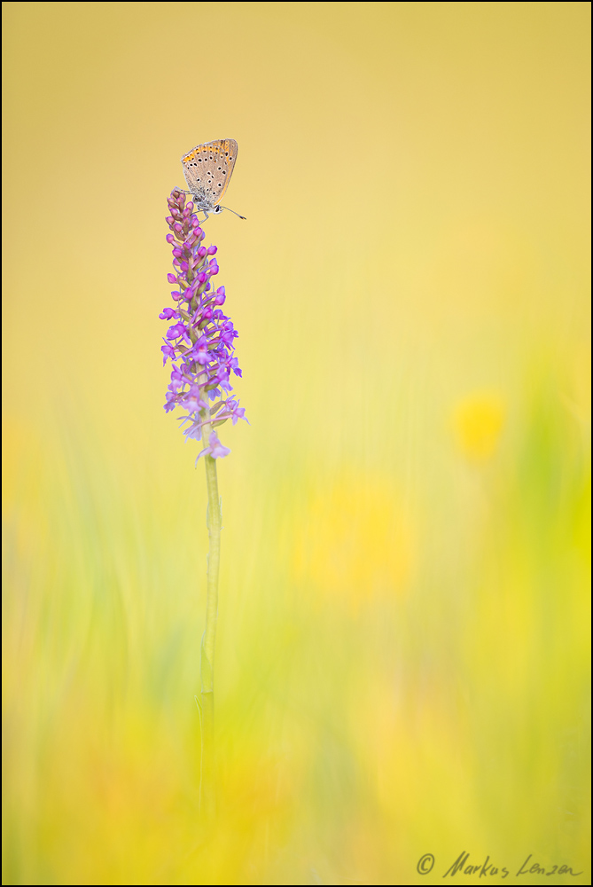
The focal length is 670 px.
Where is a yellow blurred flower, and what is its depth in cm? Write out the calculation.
Pixel: (479, 424)
Edge pixels: (472, 459), (484, 392)
Apparent span = √((484 − 472)² + (459 − 392)²) = 68 px
Real span ≈ 2.0 cm
Depth = focal length × real span / apparent span = 670 × 2.0 / 68 = 19.7 cm
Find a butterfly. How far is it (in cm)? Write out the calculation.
Pixel: (210, 173)
Edge pixels: (204, 220), (216, 139)
Apparent span = √((216 − 204)² + (220 − 139)²) = 82 px
Real span ≈ 1.8 cm
Depth = focal length × real span / apparent span = 670 × 1.8 / 82 = 14.7 cm
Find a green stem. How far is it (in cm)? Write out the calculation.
Pixel: (211, 637)
Edge pixels: (207, 424), (207, 814)
Apparent span = 814 − 424 = 390 px
Real span ≈ 7.1 cm
Depth = focal length × real span / apparent span = 670 × 7.1 / 390 = 12.2 cm
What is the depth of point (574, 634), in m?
0.157
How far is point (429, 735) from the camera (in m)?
0.143
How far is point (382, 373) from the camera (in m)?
0.198
